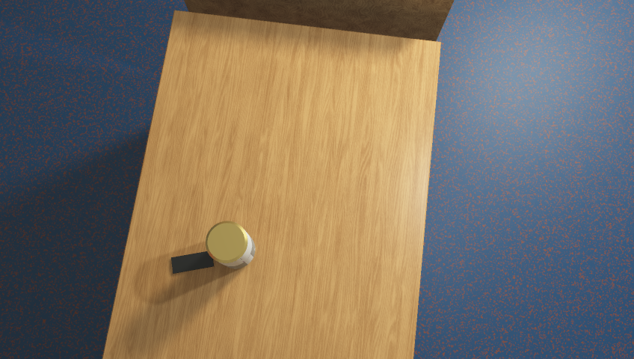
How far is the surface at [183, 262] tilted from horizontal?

About 0 degrees

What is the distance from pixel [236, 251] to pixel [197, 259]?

About 5.7in

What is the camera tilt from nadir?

About 13 degrees

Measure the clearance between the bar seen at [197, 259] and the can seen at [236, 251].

About 0.4in

